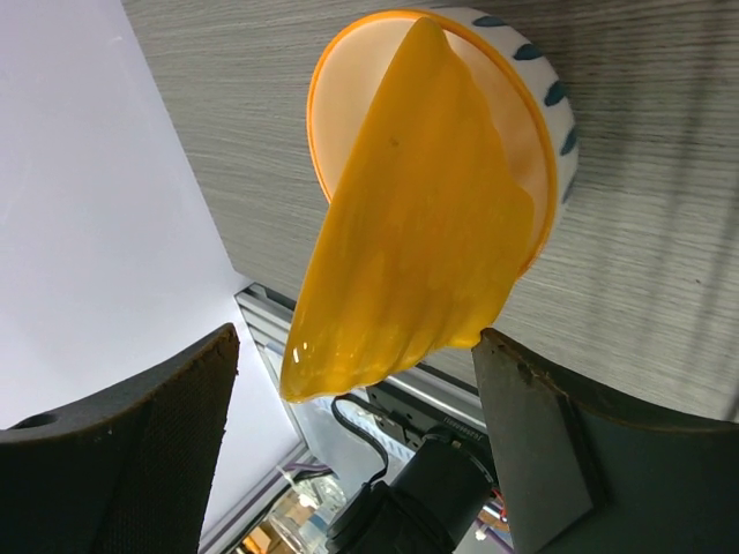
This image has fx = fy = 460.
Depth reading at the yellow bowl seen at (351, 98)? Use a full sentence.
Answer:
The distance between the camera and the yellow bowl seen at (351, 98) comes out to 16.3 cm.
Which one is more in the foreground, the spot at (529, 441) or the spot at (641, 335)? Use a full sentence.
Answer:
Of the spot at (529, 441) and the spot at (641, 335), the camera is closer to the spot at (529, 441).
From where this photo was taken, how far away is the pale bowl seen at (555, 104)? Use a full sentence.
Answer:
In camera coordinates, the pale bowl seen at (555, 104) has a depth of 13.1 cm.
Depth estimate for the spot at (432, 441), please. Use a full sentence.
Answer:
From the lens, the spot at (432, 441) is about 35.0 cm away.
Determine whether the spot at (467, 128) or the spot at (107, 46) is closer to the camera. Use a full sentence.
Answer:
In this photo, of the spot at (467, 128) and the spot at (107, 46), the one closer to the camera is the spot at (467, 128).
Which sits closer to the camera, the spot at (351, 409) or the spot at (71, 500), in this frame? Use a full sentence.
Answer:
Of the two, the spot at (351, 409) and the spot at (71, 500), the one nearest the camera is the spot at (71, 500).
Estimate the true distance between the spot at (351, 409) and the yellow bowl seen at (351, 98). Use a full sentence.
Answer:
The straight-line distance between the spot at (351, 409) and the yellow bowl seen at (351, 98) is 33.1 cm.
